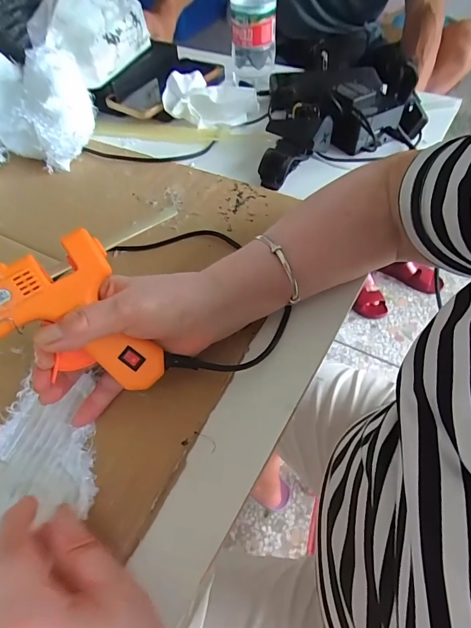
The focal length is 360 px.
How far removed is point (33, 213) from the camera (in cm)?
41.3

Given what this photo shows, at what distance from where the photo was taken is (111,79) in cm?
50.8

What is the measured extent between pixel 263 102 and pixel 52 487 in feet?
1.84

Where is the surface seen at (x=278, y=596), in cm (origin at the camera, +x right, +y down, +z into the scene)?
(4.5, 29.2, 37.7)

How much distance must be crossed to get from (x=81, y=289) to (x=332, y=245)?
0.624ft

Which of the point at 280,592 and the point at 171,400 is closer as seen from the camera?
the point at 171,400

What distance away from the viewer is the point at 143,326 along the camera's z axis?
0.23 meters

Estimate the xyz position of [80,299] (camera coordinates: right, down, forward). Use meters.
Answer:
(-0.100, -0.009, 0.236)

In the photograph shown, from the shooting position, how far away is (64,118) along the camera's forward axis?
0.42 meters

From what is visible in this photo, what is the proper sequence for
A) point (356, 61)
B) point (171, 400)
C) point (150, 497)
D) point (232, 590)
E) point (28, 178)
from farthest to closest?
point (356, 61) > point (28, 178) > point (232, 590) > point (171, 400) > point (150, 497)

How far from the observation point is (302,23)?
3.174 feet

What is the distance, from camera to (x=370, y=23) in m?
0.98

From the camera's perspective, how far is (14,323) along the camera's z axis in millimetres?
221

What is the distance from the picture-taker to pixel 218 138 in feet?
1.56

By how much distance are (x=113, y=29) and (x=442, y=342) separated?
57.7cm

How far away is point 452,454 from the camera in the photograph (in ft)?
0.62

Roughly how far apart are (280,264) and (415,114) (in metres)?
0.34

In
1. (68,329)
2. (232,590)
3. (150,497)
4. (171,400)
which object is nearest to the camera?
(68,329)

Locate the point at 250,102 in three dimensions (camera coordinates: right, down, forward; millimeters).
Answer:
(20, -278, 477)

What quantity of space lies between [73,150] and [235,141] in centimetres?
20.0

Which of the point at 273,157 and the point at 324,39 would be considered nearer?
the point at 273,157

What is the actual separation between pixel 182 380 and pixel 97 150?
14.52 inches

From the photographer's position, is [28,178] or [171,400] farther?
[28,178]
